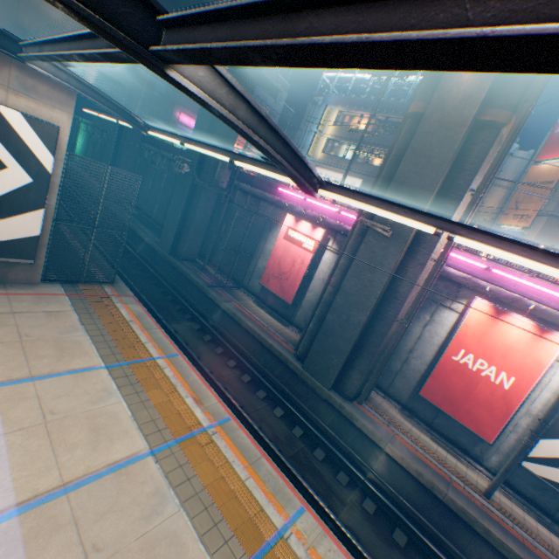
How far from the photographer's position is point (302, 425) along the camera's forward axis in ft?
34.0

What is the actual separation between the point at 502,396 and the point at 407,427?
351cm

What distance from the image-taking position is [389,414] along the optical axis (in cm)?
1145

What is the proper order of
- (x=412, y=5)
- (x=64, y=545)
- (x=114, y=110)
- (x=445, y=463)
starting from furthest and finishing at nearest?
(x=445, y=463) > (x=114, y=110) > (x=64, y=545) > (x=412, y=5)

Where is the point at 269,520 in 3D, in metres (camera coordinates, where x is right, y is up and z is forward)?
(-0.21, -5.02, 5.83)

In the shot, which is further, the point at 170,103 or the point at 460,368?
the point at 170,103

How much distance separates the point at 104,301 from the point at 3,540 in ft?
25.9

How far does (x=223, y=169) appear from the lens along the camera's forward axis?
16328mm

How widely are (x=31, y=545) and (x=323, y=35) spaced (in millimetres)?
7093

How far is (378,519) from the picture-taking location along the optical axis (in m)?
8.28

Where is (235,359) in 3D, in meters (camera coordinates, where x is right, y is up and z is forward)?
(-2.00, -3.63, 12.68)

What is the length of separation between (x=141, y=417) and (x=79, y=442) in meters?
1.33

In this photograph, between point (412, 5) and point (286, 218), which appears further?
point (286, 218)

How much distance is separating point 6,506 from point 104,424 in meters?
1.94

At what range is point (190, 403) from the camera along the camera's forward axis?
7895 mm

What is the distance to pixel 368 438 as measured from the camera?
33.6 feet

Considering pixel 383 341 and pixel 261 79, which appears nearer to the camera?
pixel 383 341

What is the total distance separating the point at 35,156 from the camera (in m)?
8.05

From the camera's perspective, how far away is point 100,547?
4.45 metres

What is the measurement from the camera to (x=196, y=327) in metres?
14.1

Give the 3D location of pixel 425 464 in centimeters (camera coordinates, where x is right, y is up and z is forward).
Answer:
(496, -627, 948)

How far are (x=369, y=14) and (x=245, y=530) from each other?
7534mm

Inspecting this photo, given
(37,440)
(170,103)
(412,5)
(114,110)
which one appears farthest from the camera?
(170,103)
